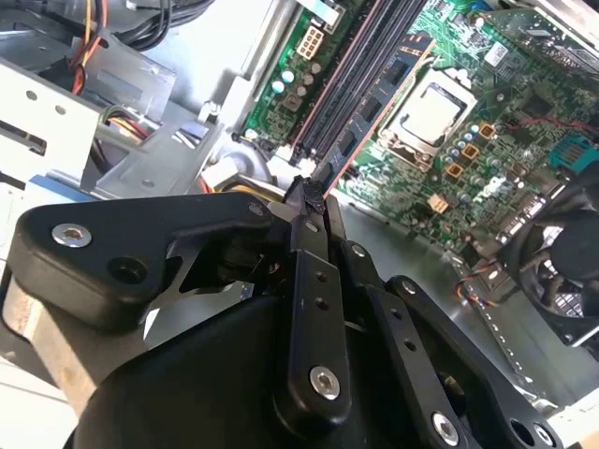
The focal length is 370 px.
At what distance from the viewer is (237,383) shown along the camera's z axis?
6.3cm

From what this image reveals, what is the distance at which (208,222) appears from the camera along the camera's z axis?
95mm

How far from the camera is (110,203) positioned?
3.27 inches

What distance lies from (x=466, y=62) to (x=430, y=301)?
0.219 metres

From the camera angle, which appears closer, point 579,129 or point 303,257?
point 303,257

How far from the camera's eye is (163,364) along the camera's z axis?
60 mm

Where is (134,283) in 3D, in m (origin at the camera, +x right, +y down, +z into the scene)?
(-0.031, 0.011, 0.069)

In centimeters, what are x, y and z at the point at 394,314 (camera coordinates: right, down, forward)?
(2.4, 2.3, 9.3)

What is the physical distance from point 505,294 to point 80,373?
307 millimetres

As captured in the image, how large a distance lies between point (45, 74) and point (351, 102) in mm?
191

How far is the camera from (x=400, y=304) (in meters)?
0.097

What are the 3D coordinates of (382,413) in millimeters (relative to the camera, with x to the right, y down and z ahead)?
(16, 37, 71)

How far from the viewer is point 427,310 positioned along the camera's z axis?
108mm

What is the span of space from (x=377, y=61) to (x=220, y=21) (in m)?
0.116

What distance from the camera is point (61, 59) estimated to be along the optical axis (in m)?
0.215

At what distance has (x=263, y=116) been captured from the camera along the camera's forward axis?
0.281 m

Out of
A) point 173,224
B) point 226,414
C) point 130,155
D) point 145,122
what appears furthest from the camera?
point 145,122

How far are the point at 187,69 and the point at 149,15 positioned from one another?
0.138 feet

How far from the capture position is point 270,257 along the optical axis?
0.370ft

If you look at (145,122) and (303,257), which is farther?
(145,122)

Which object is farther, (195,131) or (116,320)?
(195,131)

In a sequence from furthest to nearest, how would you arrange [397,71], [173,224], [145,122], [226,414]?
[145,122] > [397,71] > [173,224] > [226,414]

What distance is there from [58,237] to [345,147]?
0.123m
